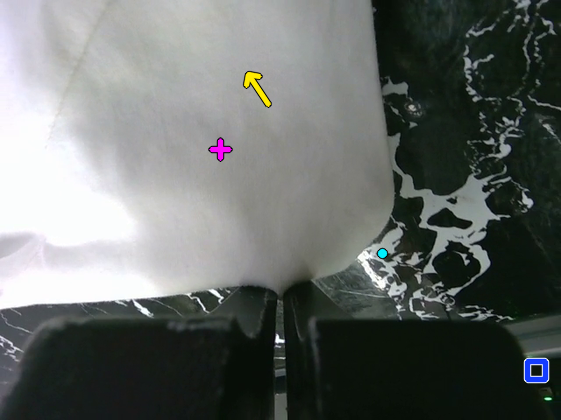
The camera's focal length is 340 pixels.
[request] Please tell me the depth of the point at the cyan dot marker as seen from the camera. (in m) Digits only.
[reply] 0.156
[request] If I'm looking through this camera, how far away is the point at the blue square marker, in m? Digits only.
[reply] 0.210
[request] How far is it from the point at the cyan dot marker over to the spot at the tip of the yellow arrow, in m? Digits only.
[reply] 0.098
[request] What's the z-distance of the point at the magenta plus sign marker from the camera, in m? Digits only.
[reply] 0.112
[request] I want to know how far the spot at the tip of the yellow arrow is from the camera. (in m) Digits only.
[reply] 0.099
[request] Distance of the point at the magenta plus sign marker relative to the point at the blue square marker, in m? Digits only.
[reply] 0.234
